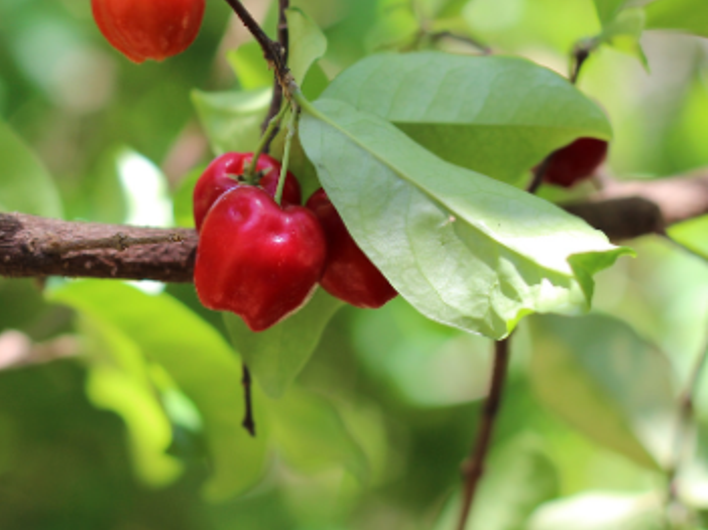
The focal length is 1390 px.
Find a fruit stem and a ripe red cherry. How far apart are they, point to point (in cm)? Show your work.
Fruit stem: pixel (287, 154), depth ≈ 20.7 cm
Ripe red cherry: pixel (259, 256), depth ≈ 19.7 cm
Offset in the image plane ≈ 1.5 cm
Depth offset = 20.7 - 19.7 = 1.0 cm
Distance = sqrt(offset in the image plane^2 + depth offset^2) = sqrt(1.5^2 + 1.0^2) = 1.8 cm
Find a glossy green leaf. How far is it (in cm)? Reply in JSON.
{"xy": [450, 228], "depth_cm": 19.3}
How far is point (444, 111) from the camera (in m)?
0.222
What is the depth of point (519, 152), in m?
0.223
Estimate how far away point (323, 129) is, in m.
0.204
